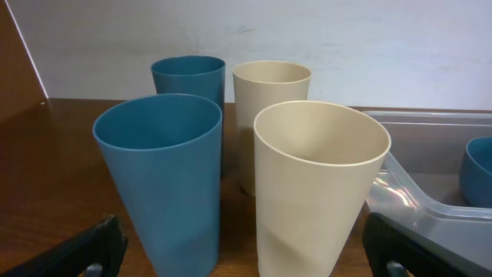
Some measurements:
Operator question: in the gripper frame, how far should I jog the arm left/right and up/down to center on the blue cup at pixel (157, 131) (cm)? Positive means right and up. (-8.1, -2.3)
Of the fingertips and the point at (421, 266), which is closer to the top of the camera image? the fingertips
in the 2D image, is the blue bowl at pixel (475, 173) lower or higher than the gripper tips higher
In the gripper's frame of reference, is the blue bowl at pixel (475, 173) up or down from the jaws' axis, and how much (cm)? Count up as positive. -9.5
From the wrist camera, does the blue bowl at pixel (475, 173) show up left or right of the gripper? right
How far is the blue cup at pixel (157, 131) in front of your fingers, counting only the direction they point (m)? 0.138
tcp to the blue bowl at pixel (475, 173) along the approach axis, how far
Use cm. 17.8
